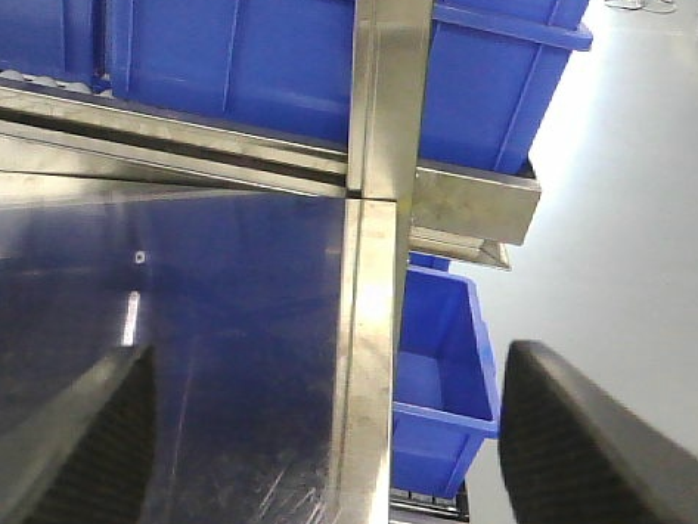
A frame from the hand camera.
Input: Estimate the true distance between the point at (323,487) and the point at (278,229). Use mm.
Output: Somewhere around 279mm.
Input: What depth does the camera see the point at (189,391) at, in mm?
Output: Somewhere near 479mm.
Input: If I'm looking through this camera, how far away is the point at (108,495), in mm?
Output: The point at (108,495) sits about 98mm away.
Input: I'd like to know the distance between the point at (189,391) and the point at (230,87). Use mm.
Output: Estimated: 377mm.
Input: The point at (45,307) is less than 200mm from camera, true? Yes or no?
Output: no
